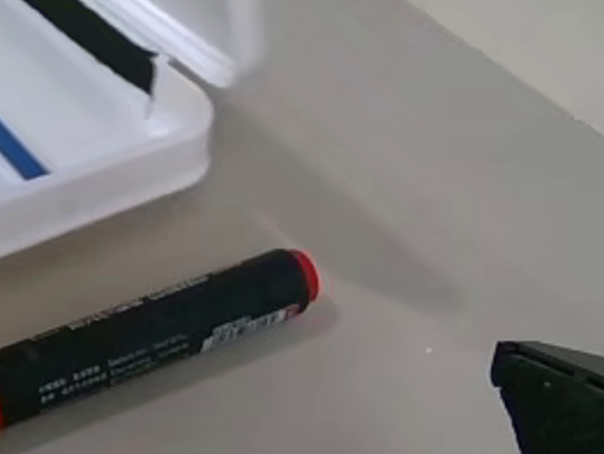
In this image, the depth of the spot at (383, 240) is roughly 11.0 in.
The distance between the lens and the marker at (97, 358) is 8.1 in.
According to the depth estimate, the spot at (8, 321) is 8.9 in from the camera.
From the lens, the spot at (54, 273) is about 9.5 in away.
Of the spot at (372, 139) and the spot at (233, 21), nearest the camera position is the spot at (233, 21).
